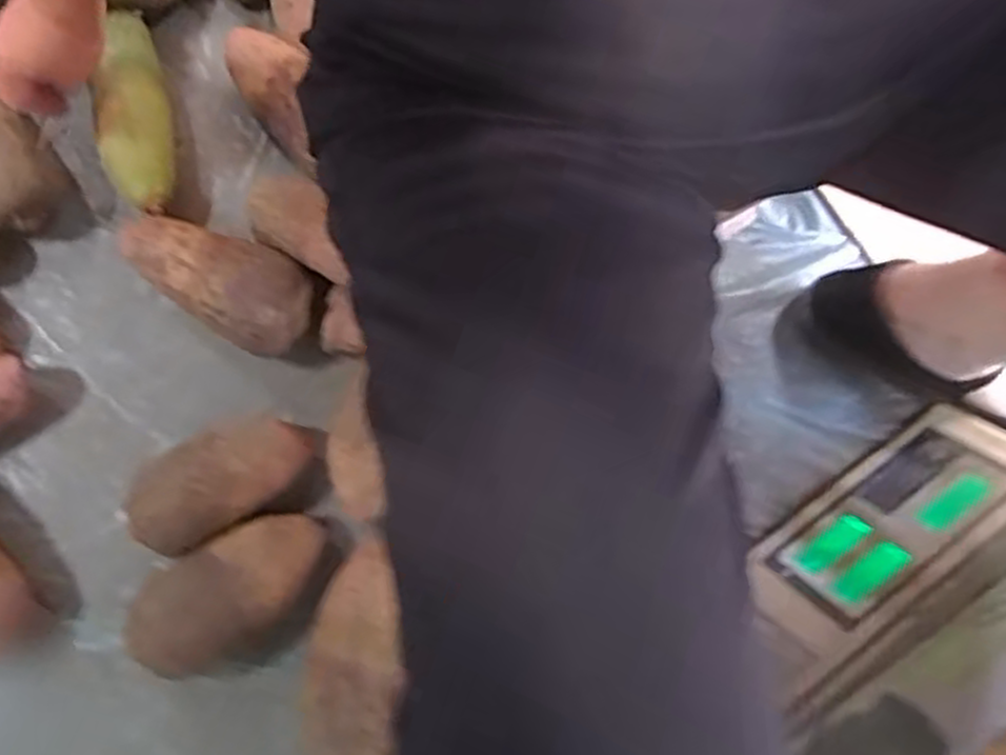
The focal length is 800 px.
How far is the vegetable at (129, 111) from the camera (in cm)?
68.5
